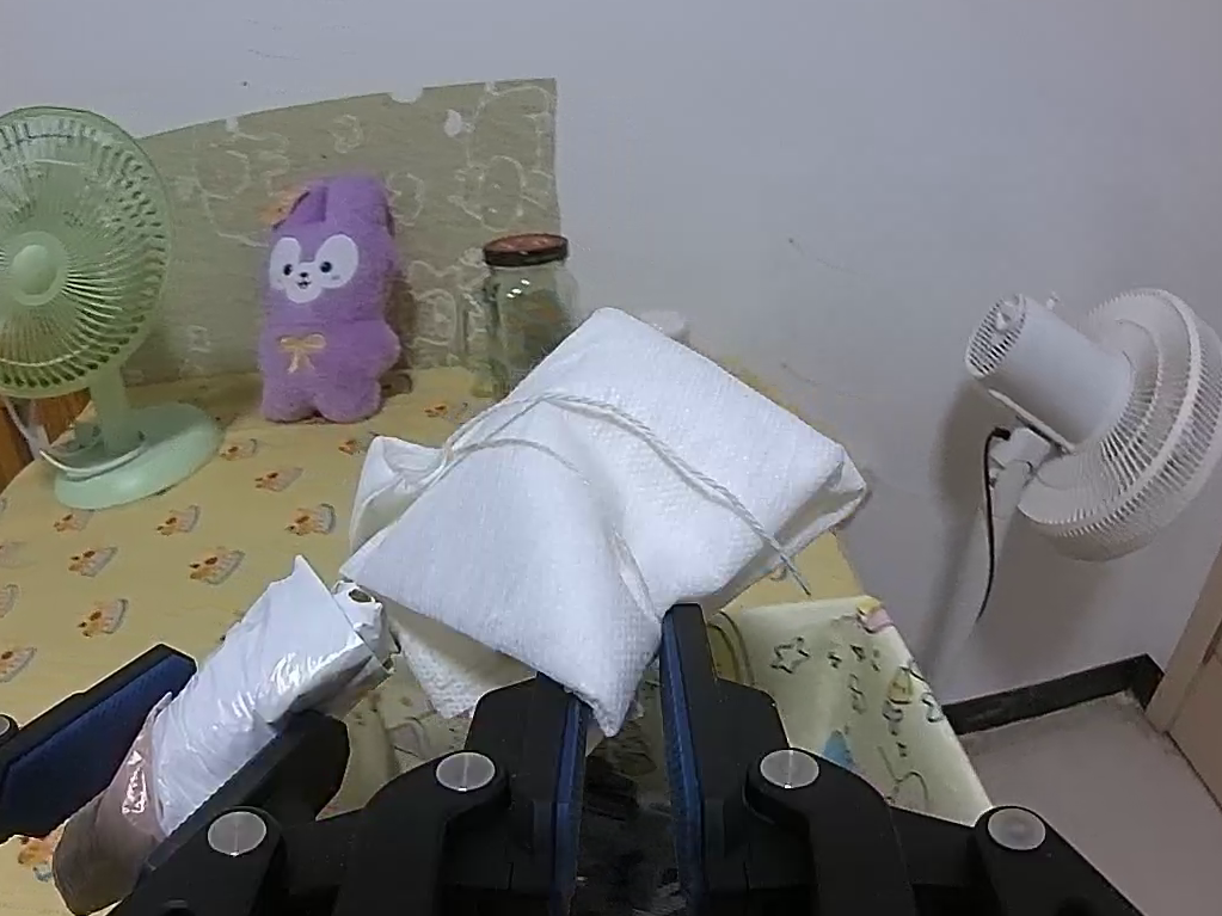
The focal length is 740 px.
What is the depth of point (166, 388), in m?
0.692
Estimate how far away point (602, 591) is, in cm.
10.5
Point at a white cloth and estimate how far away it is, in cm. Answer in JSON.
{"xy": [636, 479], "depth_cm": 12.5}
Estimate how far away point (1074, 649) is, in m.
1.035
